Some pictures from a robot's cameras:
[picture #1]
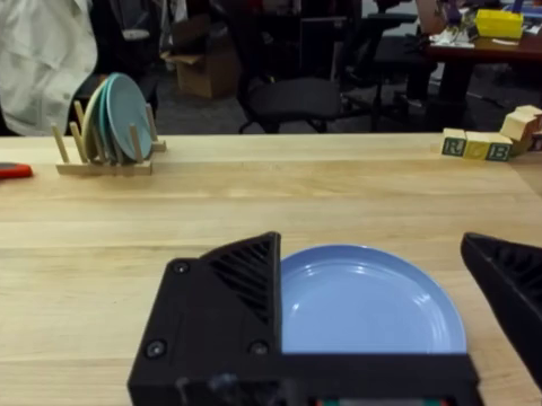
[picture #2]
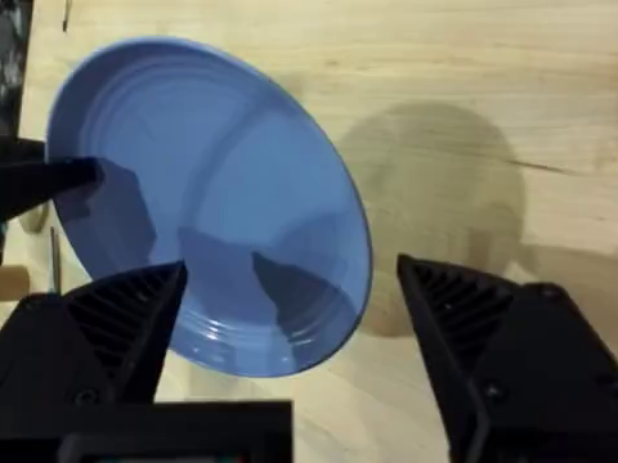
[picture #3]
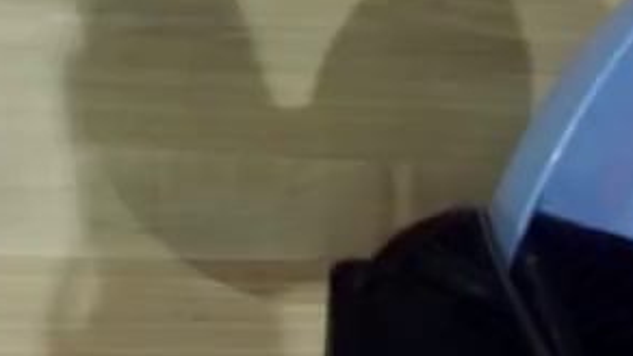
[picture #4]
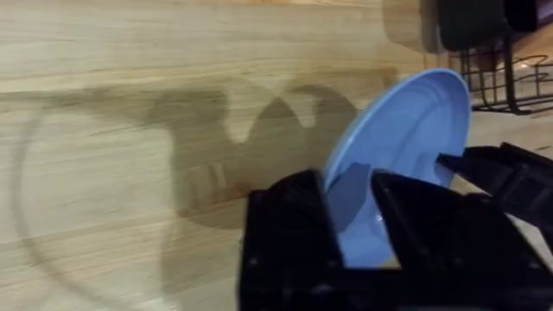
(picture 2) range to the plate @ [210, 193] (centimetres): 22.2
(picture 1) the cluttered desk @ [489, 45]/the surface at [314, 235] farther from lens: cluttered desk @ [489, 45]
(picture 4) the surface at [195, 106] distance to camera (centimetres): 35.3
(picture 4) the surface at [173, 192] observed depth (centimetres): 34.7
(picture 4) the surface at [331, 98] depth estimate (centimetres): 41.7
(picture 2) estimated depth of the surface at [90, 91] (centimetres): 20.6
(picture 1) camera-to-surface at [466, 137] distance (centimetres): 59.2
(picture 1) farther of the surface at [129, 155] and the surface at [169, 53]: surface at [169, 53]
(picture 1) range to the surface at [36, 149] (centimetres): 63.6
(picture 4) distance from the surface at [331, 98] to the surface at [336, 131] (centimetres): 4.5
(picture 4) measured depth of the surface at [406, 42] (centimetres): 46.0
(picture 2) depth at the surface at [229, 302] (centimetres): 24.4
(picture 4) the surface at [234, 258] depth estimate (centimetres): 37.7
